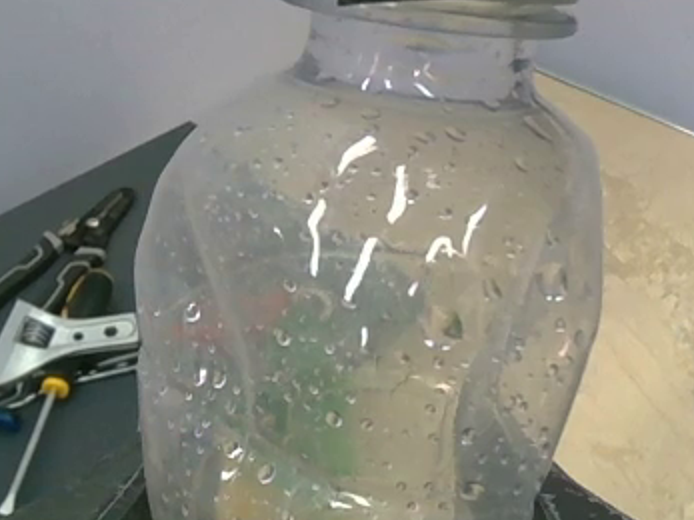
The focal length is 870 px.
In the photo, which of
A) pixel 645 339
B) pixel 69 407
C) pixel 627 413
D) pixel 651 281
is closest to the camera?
pixel 69 407

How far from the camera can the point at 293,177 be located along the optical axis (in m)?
0.085

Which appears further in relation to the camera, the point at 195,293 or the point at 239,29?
the point at 239,29

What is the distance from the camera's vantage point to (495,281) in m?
0.081

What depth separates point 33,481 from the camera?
1.749 ft

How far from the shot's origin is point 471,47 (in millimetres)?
85

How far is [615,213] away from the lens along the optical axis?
76.8cm

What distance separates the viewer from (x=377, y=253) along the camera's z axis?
0.081 meters

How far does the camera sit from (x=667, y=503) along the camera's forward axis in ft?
1.836

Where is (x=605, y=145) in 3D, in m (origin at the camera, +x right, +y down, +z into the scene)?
(0.254, -0.113, 0.840)

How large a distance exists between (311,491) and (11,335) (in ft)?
1.748

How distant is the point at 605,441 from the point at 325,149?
1.836 feet

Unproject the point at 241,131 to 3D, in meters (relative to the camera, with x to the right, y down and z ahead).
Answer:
(-0.011, -0.013, 0.090)

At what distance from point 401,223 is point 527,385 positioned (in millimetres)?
21

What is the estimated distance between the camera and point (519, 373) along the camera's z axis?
8.5cm

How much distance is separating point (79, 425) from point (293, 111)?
518 millimetres

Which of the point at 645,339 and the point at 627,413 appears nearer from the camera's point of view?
the point at 627,413

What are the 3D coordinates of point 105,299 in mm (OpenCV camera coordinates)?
(-172, 28, 622)

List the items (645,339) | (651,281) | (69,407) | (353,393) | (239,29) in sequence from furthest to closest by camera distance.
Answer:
(239,29) → (651,281) → (645,339) → (69,407) → (353,393)

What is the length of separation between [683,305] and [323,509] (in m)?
0.662

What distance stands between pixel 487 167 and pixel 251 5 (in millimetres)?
815

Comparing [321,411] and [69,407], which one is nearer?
[321,411]

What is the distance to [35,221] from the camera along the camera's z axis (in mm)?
704
